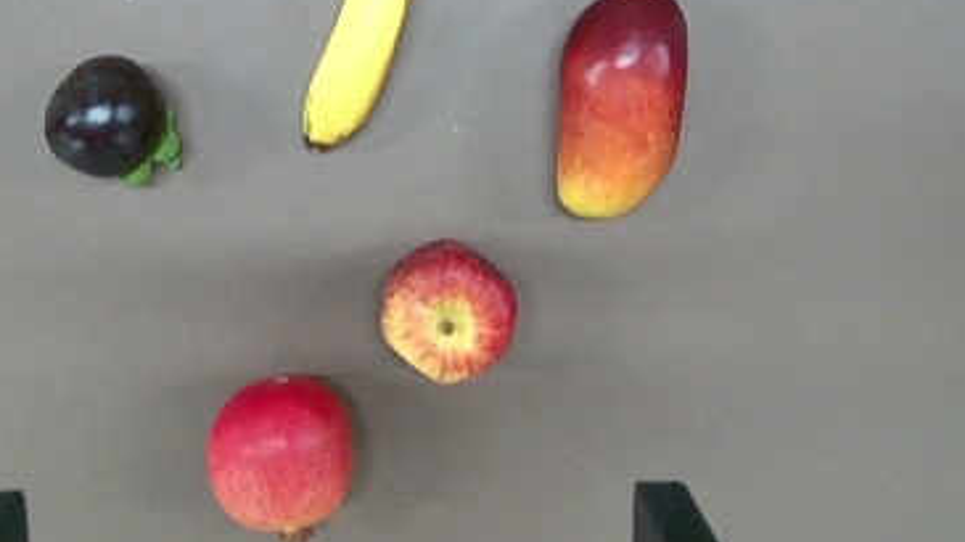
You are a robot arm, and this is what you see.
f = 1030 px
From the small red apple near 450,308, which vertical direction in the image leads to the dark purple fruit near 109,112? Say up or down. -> Up
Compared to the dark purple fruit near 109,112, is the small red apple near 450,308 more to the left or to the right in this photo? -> Right
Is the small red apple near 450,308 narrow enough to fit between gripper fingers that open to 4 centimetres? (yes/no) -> No
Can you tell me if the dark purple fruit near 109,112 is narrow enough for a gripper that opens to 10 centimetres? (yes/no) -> Yes
